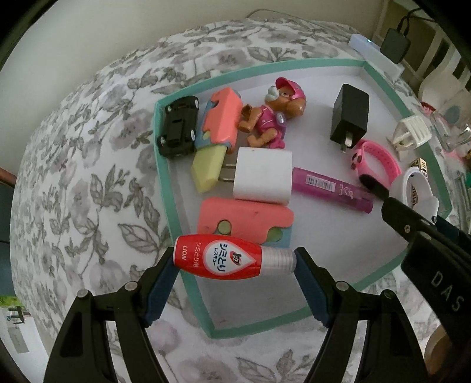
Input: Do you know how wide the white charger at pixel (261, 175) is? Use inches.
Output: Around 1.6 inches across.
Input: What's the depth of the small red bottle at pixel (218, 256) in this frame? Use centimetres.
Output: 10.0 centimetres, roughly.
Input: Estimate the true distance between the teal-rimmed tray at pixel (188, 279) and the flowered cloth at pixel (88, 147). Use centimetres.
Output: Close to 26.4 centimetres.
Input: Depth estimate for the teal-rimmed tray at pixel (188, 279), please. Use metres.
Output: It's roughly 0.123 metres from the lens.
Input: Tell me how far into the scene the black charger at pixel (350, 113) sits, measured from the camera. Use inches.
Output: Depth: 4.7 inches.
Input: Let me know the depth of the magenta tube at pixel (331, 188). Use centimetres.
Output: I'd say 13.4 centimetres.
